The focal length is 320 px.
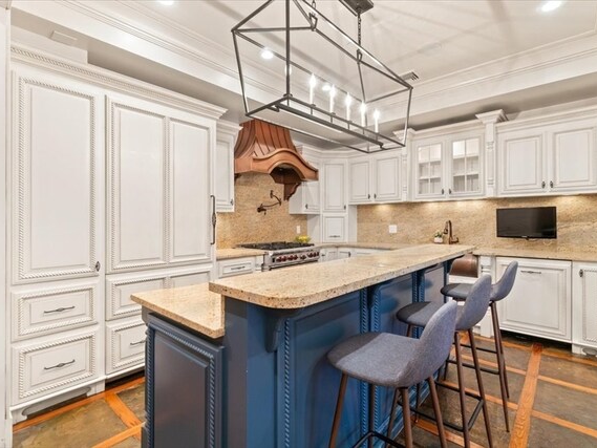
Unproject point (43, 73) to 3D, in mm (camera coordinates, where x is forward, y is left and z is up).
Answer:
(2197, 1722, 1015)

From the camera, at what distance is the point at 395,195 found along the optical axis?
15.1 feet

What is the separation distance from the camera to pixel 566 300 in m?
3.12

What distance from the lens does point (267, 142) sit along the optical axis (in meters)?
4.08

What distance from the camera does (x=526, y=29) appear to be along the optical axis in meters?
2.70

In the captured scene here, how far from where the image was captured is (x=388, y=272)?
4.81 ft

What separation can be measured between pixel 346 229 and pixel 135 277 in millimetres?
3391

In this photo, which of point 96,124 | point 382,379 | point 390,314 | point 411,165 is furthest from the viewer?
point 411,165

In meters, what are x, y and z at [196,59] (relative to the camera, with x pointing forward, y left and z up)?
(2.94, 0.93, 1.51)

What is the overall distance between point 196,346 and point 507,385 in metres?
2.40

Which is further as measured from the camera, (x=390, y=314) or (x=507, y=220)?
(x=507, y=220)

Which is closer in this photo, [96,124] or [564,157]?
[96,124]

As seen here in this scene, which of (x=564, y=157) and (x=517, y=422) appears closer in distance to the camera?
(x=517, y=422)

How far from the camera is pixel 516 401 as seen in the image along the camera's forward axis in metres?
2.30

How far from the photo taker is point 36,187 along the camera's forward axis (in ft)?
7.10

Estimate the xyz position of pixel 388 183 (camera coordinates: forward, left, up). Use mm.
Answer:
(4682, -1341, 606)

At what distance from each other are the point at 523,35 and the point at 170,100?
10.4 ft

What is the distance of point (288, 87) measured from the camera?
1603 millimetres

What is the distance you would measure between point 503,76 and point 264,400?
379 centimetres

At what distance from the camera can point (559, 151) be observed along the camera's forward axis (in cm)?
333

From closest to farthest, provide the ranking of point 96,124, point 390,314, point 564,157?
point 390,314
point 96,124
point 564,157

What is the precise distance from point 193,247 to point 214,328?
1993 millimetres

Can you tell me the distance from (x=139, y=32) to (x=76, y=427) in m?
2.88
